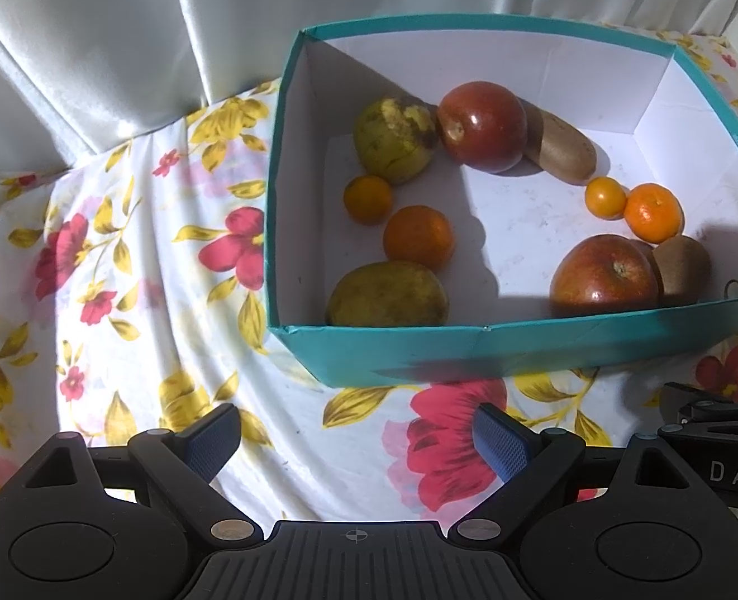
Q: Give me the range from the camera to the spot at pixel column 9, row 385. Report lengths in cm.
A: 25.0 cm
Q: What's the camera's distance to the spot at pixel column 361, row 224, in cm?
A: 28.0 cm
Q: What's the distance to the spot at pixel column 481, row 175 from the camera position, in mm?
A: 289 mm
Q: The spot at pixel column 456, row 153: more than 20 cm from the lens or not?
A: yes
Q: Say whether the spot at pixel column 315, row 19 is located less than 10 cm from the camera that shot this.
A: no
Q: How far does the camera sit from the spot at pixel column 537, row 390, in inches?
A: 9.1 in
